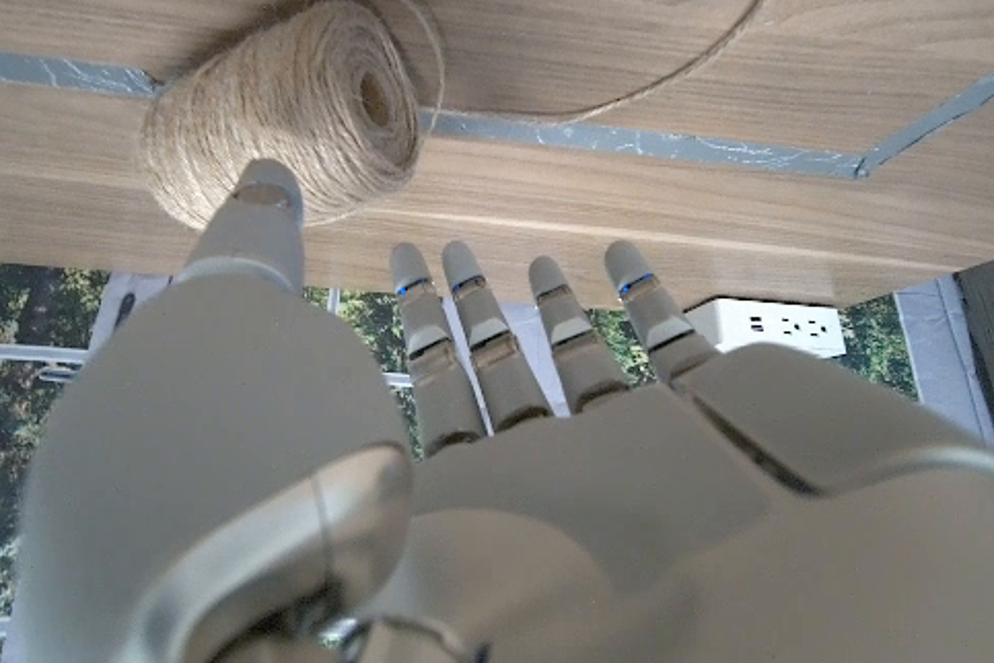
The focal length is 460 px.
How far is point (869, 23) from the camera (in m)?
0.18
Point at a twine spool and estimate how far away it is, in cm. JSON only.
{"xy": [301, 99], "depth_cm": 15.5}
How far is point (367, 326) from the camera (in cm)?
47.7
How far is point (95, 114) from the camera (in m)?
0.24
